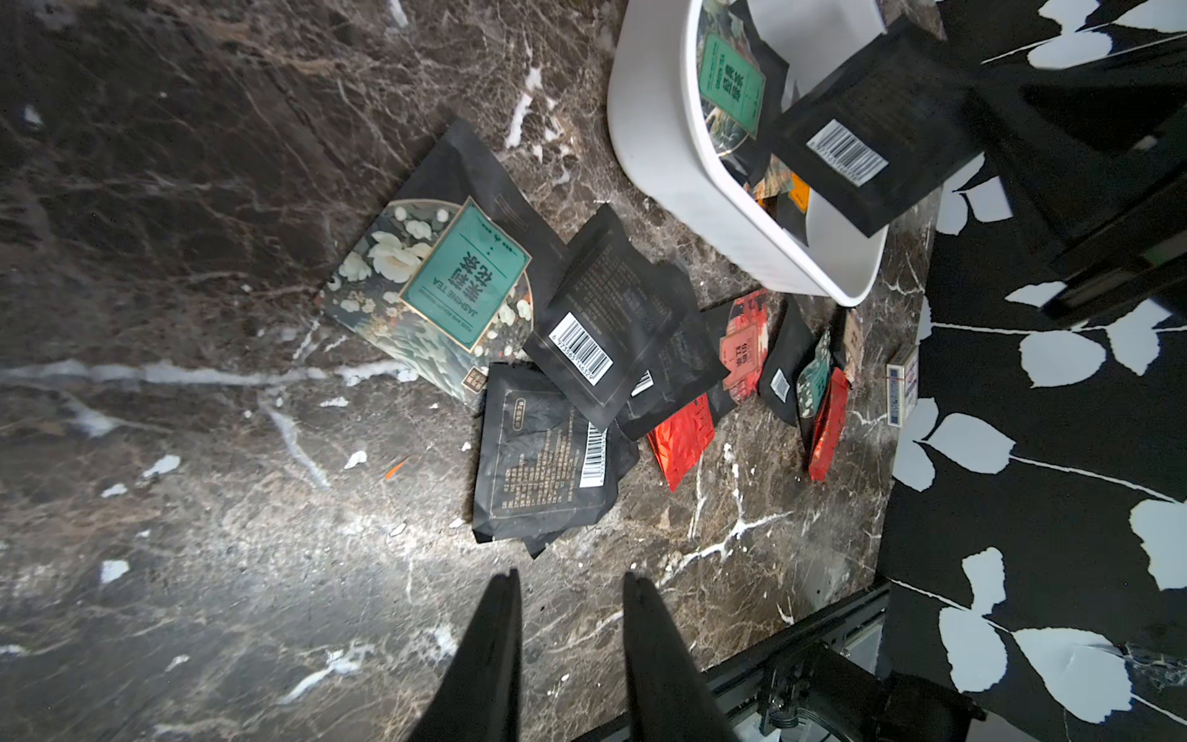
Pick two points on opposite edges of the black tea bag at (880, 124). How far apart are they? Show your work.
Physical size: about 7.1 cm
Edges: (835, 69), (933, 189)
Apparent size = sqrt((933 - 835)^2 + (189 - 69)^2) = 155 px
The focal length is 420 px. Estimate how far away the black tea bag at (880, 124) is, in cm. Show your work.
Depth = focal length * physical size / apparent size = 420 * 7.1 / 155 = 19.2 cm
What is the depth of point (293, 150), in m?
0.139
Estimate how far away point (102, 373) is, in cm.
11.8
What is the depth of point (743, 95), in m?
0.234
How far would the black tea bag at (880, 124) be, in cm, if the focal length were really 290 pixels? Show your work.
Depth = focal length * physical size / apparent size = 290 * 7.1 / 155 = 13.3 cm
